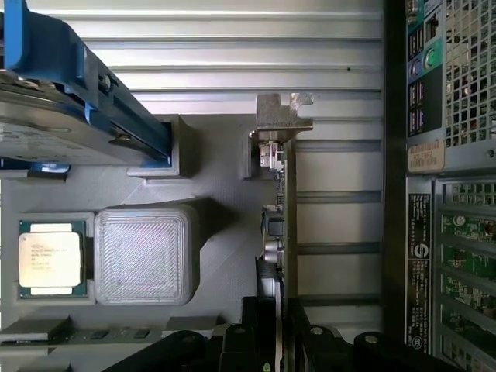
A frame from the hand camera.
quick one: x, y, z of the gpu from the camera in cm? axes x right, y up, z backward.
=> (1.5, -1.5, -13.3)
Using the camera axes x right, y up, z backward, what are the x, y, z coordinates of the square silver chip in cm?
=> (-13.1, -4.5, -20.2)
